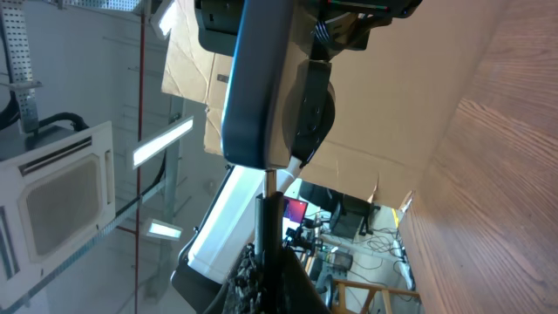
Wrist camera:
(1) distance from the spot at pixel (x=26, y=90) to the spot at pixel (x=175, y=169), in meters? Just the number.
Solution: 2.18
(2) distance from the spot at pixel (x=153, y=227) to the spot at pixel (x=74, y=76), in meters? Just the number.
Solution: 1.68
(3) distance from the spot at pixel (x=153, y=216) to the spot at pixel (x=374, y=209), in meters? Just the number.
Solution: 2.88
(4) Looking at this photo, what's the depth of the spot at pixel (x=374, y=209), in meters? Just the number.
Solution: 3.49
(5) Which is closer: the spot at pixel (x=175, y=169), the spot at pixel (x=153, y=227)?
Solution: spot at pixel (x=153, y=227)
